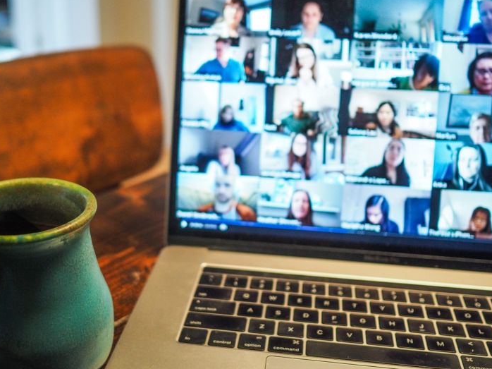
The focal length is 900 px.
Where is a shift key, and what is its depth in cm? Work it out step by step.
Pixel: (216, 322)
Endpoints: (186, 319), (246, 324)
Apparent span = √((246 - 186)² + (324 - 319)²) = 60 px
True span ≈ 3.9 cm
Depth = focal length · true span / apparent span = 900 · 3.9 / 60 = 58.5 cm
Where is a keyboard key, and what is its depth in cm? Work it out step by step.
Pixel: (383, 355)
Endpoints: (306, 348), (459, 365)
Apparent span = √((459 - 306)² + (365 - 348)²) = 154 px
True span ≈ 9.4 cm
Depth = focal length · true span / apparent span = 900 · 9.4 / 154 = 54.9 cm
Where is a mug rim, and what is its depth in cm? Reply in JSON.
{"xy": [30, 236], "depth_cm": 47.5}
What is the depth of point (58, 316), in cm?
49.8
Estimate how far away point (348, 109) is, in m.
0.644
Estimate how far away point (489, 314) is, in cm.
58.3
